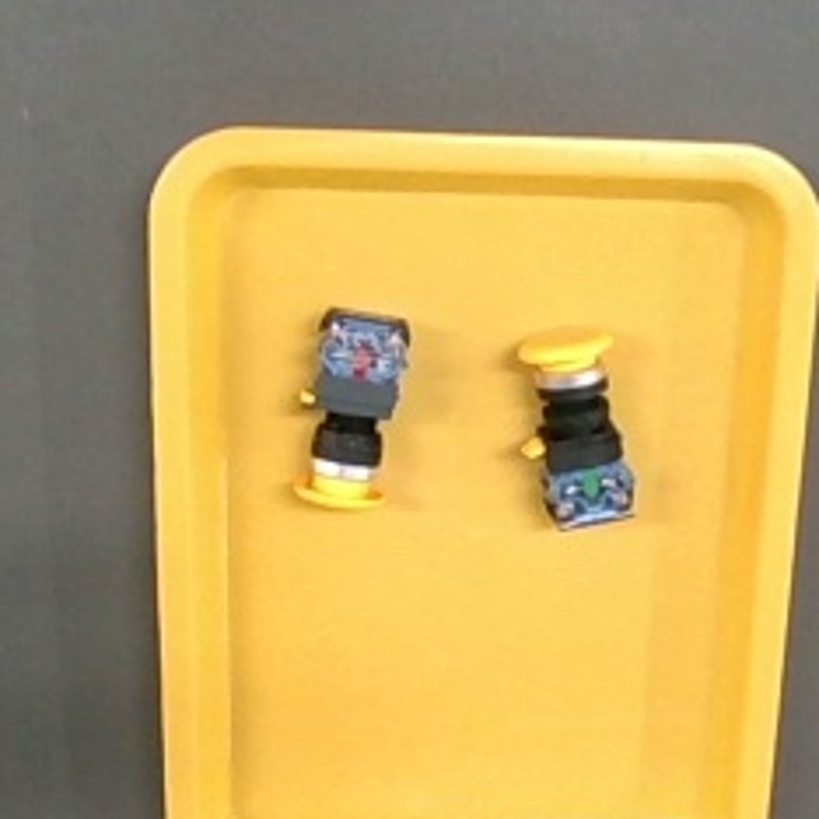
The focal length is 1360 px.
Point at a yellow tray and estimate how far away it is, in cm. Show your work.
Pixel: (481, 715)
Endpoints: (155, 518), (799, 518)
Size in pixels = 799 - 155 = 644 px
Physical size ≈ 26.7 cm
Distance = focal length * physical size / size in pixels = 1360 * 26.7 / 644 = 56.4 cm
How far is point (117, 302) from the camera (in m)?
0.56
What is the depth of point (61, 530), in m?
0.58
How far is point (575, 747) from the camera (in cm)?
61.7
